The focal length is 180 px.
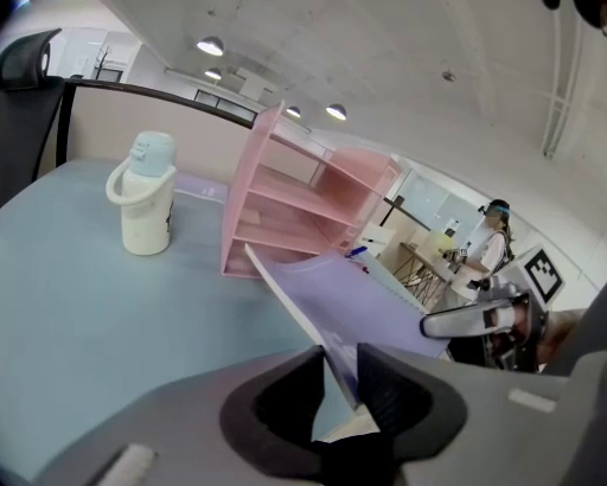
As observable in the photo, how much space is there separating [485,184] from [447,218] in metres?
1.855

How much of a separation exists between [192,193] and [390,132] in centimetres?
472.0

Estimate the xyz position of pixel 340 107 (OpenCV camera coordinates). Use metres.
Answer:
(0.784, -3.286, 3.679)

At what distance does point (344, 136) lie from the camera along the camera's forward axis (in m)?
4.961

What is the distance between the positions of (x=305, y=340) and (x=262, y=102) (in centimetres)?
719.1

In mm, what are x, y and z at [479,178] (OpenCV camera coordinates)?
(3109, -1271, 2210)

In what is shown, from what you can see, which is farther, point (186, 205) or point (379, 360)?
point (186, 205)

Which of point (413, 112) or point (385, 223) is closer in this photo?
point (385, 223)

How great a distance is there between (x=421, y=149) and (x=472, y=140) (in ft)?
3.548

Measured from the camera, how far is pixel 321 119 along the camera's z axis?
5.420 m

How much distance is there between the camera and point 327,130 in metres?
5.412

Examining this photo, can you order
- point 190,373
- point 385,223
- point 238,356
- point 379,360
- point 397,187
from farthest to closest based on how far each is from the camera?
point 397,187 → point 385,223 → point 238,356 → point 190,373 → point 379,360

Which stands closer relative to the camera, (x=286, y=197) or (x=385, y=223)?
(x=286, y=197)

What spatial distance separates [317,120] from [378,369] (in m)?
6.934

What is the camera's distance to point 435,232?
1.476 meters

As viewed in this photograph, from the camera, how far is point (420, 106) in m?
2.962

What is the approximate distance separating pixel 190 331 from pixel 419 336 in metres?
0.273

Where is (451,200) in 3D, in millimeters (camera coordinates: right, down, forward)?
(3927, -1237, 3787)

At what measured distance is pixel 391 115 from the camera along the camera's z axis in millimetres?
3556

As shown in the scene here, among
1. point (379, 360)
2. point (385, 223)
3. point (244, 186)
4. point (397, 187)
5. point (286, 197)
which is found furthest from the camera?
point (397, 187)

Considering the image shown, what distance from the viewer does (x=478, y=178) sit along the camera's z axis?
87.72 inches

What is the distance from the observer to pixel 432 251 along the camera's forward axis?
1.473 meters

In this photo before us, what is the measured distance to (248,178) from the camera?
0.235 metres
